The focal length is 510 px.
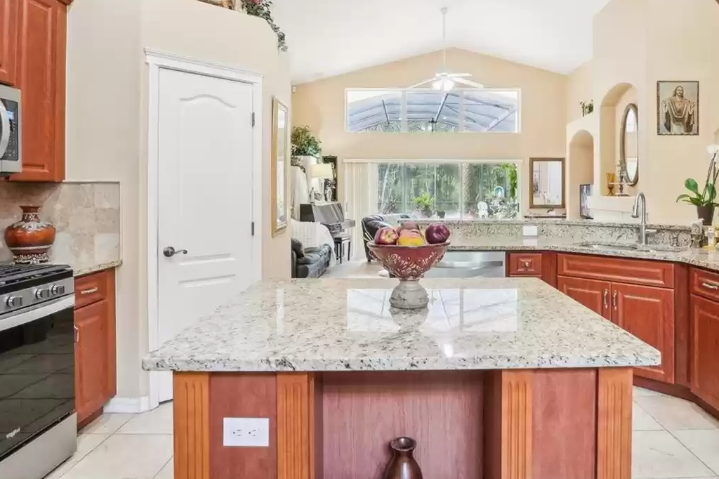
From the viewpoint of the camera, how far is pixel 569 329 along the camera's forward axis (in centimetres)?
144

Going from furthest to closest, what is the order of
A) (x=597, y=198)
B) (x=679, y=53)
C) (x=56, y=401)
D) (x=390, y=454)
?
(x=597, y=198) → (x=679, y=53) → (x=56, y=401) → (x=390, y=454)

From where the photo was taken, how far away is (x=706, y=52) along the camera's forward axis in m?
4.67

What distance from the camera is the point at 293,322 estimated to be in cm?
160

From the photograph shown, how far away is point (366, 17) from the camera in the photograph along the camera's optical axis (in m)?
6.46

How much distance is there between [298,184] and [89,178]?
4.71m

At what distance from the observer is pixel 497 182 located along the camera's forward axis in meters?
9.45

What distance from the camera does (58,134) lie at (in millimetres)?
3081

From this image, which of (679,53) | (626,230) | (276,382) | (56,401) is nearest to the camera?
(276,382)

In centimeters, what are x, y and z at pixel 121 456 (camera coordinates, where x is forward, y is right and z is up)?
(273, -115, -105)

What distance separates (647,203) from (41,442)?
511 cm

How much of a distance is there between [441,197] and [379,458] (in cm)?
831

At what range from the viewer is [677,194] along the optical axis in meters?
4.84

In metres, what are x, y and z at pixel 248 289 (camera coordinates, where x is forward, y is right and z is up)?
(2.18, -0.45, -0.20)

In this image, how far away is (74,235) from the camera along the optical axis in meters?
3.21

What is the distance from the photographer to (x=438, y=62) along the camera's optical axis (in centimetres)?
939

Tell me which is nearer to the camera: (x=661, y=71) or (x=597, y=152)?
(x=661, y=71)

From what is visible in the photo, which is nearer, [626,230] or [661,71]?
[626,230]

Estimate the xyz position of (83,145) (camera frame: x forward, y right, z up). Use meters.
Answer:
(3.16, -1.61, 0.57)

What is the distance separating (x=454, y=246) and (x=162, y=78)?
7.61ft

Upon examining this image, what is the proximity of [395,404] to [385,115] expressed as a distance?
8.52m

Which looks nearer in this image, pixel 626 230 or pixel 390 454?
pixel 390 454

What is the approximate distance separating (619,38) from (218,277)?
4.94 meters
